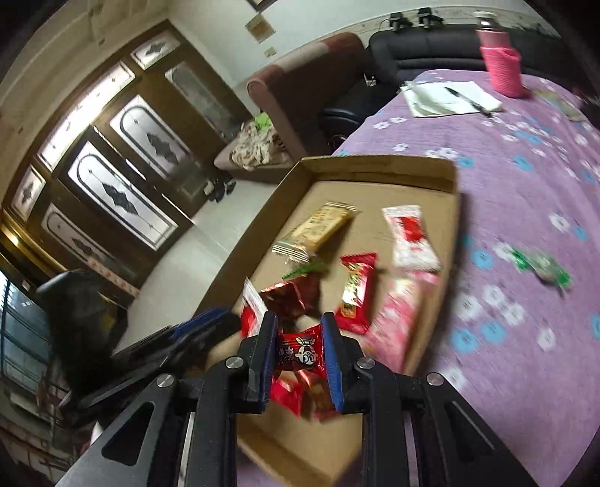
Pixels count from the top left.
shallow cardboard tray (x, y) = (378, 165)
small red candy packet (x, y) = (300, 354)
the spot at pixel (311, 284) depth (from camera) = 20.6 centimetres
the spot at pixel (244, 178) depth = 244.7 centimetres
